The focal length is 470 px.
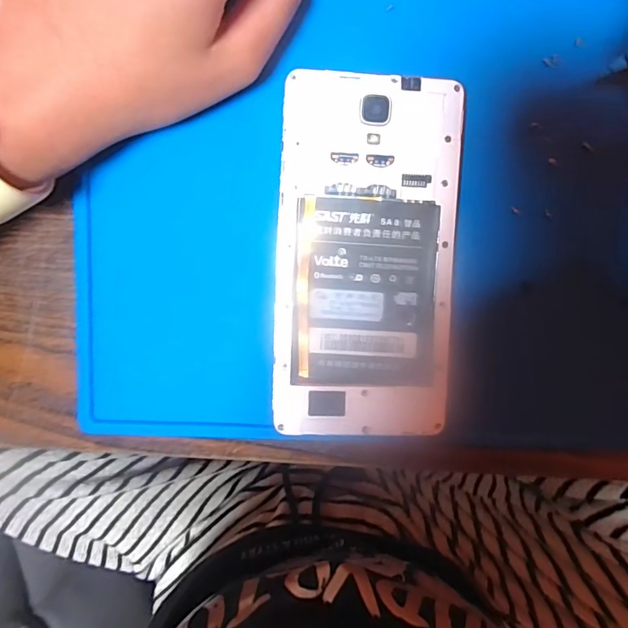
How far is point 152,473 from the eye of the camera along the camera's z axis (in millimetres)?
455

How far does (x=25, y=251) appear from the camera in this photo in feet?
0.660

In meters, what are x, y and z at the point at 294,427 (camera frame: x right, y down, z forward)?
(-0.006, 0.043, 0.192)

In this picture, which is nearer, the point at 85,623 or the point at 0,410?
the point at 0,410

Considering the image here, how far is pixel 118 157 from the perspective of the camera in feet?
0.612

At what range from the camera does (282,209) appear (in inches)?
7.13

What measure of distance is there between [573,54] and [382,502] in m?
0.392

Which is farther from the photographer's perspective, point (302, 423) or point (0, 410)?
point (0, 410)

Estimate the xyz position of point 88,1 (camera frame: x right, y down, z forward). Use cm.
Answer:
(-6.5, -9.2, 13.3)

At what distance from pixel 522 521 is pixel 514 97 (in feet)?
1.090

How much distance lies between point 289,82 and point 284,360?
0.107 metres

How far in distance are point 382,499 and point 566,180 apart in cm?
35.3

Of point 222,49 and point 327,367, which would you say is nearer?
point 222,49

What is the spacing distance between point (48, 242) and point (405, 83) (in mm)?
157

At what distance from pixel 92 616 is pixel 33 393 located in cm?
40.2

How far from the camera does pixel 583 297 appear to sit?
0.616ft

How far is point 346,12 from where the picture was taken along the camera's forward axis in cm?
16.8

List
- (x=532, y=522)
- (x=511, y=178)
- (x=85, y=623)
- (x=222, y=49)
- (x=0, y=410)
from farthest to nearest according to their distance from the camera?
(x=85, y=623) → (x=532, y=522) → (x=0, y=410) → (x=511, y=178) → (x=222, y=49)

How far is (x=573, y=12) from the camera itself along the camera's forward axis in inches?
6.30

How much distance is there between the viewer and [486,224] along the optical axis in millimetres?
181

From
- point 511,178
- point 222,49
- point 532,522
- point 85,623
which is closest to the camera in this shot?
point 222,49

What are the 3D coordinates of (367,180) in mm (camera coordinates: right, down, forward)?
(22, -53, 175)

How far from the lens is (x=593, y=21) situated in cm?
15.9
